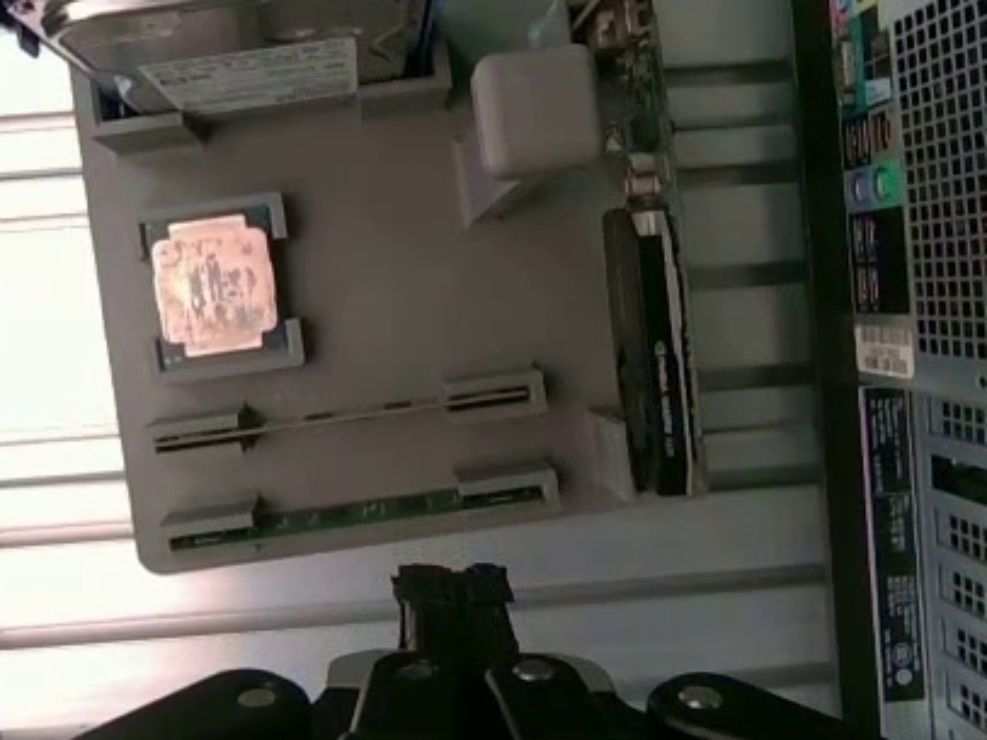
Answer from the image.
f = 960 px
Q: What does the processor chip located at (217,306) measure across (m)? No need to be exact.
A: 0.04 m
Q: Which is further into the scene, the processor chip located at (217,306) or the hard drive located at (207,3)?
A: the processor chip
